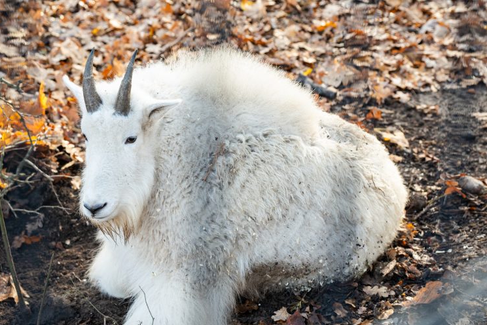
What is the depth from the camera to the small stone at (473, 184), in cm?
542.6
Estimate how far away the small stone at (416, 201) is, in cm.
542.6
